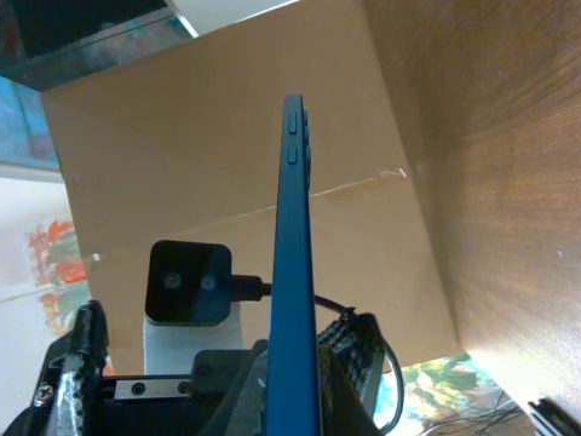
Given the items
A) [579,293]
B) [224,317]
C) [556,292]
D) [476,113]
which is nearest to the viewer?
[224,317]

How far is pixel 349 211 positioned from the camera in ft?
2.731

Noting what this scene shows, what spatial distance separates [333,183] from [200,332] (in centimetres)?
65.1

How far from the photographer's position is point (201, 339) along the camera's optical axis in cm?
20.9

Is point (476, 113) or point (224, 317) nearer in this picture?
point (224, 317)

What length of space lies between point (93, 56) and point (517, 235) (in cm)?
97.1

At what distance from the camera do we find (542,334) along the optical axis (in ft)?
1.386

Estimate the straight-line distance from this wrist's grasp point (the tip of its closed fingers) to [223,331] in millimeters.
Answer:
127

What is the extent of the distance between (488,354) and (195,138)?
27.75 inches

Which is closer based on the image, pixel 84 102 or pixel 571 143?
pixel 571 143

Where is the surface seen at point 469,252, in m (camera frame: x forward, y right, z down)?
(0.590, 0.272, 0.053)

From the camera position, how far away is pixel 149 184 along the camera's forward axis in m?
0.889

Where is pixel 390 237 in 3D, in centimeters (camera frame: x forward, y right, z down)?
(82.5, 21.1, 4.2)

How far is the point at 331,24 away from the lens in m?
0.824

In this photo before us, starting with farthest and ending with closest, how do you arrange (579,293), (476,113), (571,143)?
(476,113) → (579,293) → (571,143)

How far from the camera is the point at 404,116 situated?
73.7 centimetres

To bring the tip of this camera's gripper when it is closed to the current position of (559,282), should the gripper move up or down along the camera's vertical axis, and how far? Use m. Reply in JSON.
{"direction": "down", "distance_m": 0.026}

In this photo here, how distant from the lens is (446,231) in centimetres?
68.5

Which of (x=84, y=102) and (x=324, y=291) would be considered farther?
(x=84, y=102)

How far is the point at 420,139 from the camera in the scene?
681mm

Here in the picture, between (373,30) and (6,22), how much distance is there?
768 mm

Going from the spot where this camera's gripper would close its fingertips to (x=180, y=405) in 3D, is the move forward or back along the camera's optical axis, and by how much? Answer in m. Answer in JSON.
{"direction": "forward", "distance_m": 0.086}

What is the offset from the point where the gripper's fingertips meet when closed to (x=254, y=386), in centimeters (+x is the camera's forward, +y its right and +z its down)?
(-2.5, -0.9, -0.5)

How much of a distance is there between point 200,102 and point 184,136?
8.1 cm

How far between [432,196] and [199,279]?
580 millimetres

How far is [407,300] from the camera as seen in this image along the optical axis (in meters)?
0.826

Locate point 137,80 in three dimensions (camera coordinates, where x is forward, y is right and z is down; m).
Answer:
(0.881, -0.340, -0.306)
